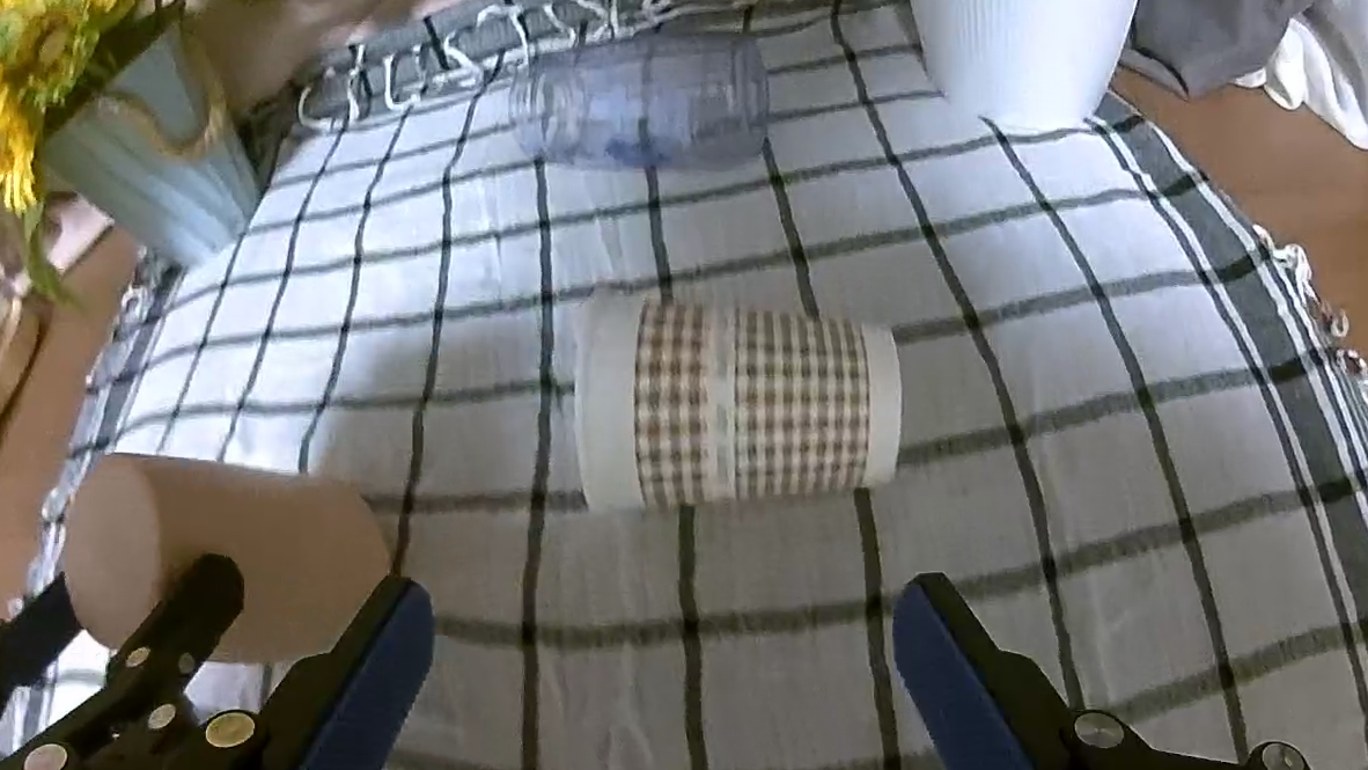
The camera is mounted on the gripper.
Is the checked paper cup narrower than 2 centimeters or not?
no
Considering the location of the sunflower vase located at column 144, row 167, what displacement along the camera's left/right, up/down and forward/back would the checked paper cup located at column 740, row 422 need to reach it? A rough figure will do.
36 centimeters left, then 15 centimeters up, then 16 centimeters forward
